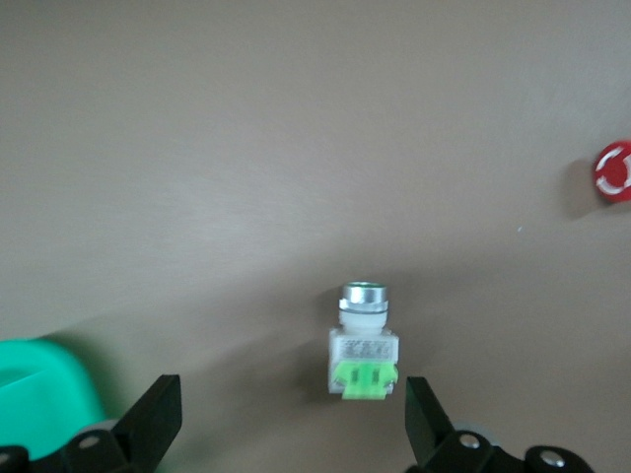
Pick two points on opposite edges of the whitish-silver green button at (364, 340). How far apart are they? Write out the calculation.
Real span ≈ 3.7 cm
Edge pixels: (330, 339), (399, 342)
Span in pixels = √((399 − 330)² + (342 − 339)²) = 69 px
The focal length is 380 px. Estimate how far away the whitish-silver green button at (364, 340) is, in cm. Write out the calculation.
Depth = focal length × real span ÷ span in pixels = 380 × 3.7 ÷ 69 = 20.4 cm
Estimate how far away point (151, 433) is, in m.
0.123
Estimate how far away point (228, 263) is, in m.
0.242
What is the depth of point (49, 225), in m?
0.235
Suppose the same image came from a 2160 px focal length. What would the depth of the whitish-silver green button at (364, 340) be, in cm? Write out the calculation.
Depth = focal length × real span ÷ span in pixels = 2160 × 3.7 ÷ 69 = 115.8 cm
